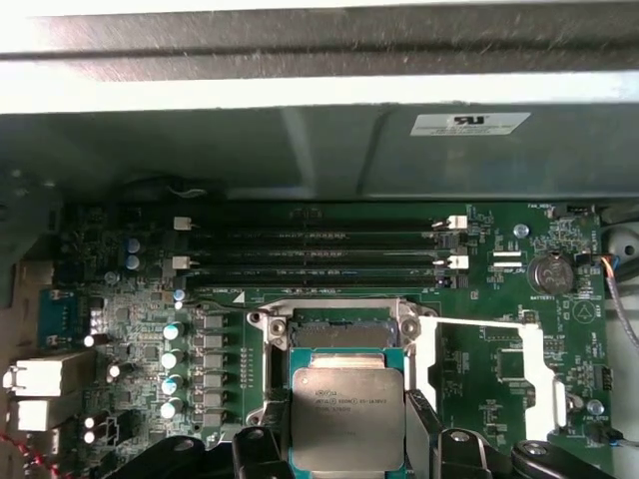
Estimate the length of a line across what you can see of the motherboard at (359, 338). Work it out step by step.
Actual size ≈ 30.5 cm
Opposite edges: (38, 338), (605, 338)
Size in pixels = 605 - 38 = 567 px
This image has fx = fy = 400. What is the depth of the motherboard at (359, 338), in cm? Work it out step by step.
Depth = focal length * actual size / size in pixels = 400 * 30.5 / 567 = 21.5 cm
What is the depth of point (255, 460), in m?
0.096
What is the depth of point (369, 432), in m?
0.144
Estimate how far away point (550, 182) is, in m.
0.184
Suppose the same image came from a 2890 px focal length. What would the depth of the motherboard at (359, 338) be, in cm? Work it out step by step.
Depth = focal length * actual size / size in pixels = 2890 * 30.5 / 567 = 155.5 cm
